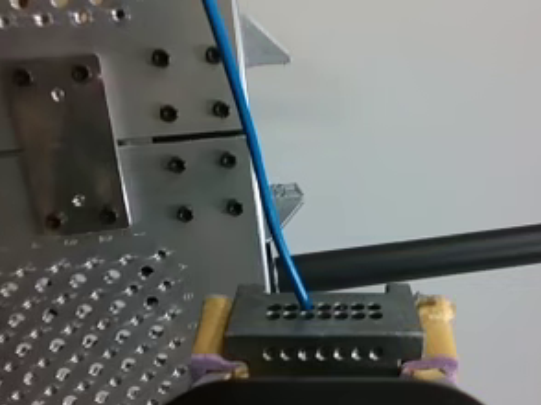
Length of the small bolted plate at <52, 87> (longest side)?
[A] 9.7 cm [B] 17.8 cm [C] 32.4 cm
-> A
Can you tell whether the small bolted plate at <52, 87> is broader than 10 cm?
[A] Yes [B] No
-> B
